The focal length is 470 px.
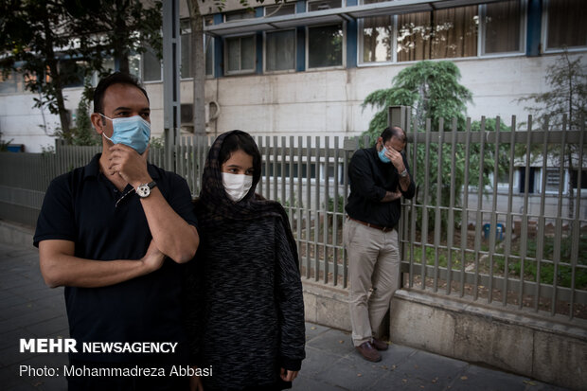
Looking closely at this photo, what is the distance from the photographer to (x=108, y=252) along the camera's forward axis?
1.93 meters

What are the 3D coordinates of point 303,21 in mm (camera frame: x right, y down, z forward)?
(285, -4998, 13430)

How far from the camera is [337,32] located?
1363 centimetres

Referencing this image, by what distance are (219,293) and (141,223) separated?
498 millimetres

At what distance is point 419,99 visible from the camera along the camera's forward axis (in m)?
8.95

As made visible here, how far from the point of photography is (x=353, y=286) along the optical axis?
4516 millimetres

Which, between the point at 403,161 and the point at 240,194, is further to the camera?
the point at 403,161

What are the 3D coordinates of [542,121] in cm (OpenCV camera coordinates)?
(475, -141, 894)

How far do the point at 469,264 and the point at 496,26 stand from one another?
7.14 meters

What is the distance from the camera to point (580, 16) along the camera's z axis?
10641 millimetres

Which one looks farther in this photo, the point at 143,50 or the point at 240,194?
the point at 143,50

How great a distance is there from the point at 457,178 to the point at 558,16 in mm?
5641

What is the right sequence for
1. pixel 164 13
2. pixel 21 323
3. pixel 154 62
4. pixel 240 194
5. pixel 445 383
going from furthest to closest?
pixel 154 62
pixel 164 13
pixel 21 323
pixel 445 383
pixel 240 194

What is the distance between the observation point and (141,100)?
81.4 inches

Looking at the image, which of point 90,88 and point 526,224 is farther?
point 90,88

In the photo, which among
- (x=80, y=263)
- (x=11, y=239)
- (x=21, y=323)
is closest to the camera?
(x=80, y=263)

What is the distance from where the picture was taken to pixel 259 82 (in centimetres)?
1480

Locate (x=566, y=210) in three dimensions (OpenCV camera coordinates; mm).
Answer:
(5056, 280, 8664)

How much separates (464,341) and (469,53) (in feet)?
31.2

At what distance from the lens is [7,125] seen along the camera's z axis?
2159cm

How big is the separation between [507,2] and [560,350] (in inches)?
393

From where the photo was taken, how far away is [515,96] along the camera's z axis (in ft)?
37.1

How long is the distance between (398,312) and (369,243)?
0.89 meters
